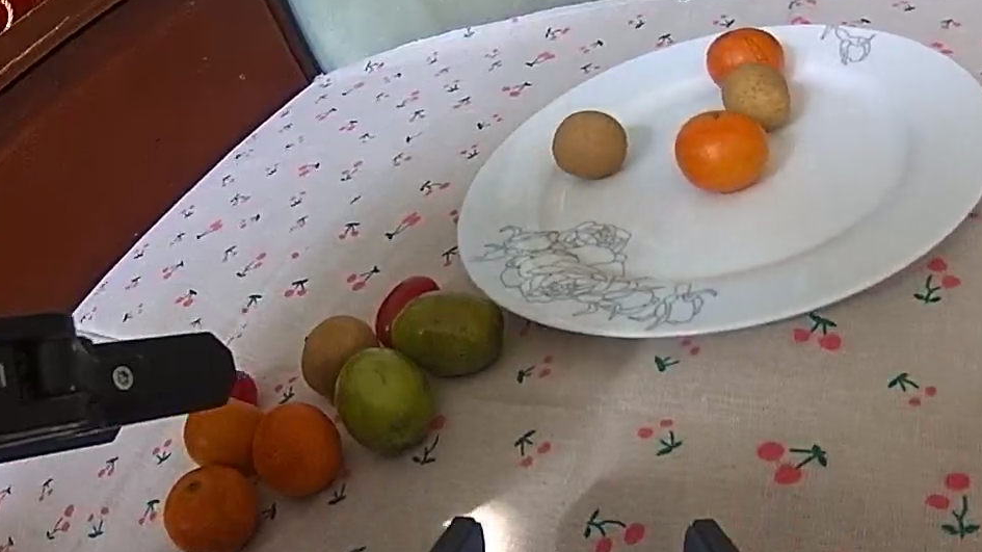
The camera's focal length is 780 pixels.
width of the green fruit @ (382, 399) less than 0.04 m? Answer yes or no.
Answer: yes
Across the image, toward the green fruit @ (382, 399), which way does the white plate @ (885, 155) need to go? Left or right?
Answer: left
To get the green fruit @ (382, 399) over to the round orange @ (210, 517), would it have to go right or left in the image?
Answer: left
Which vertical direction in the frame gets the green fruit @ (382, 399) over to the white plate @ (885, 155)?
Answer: up
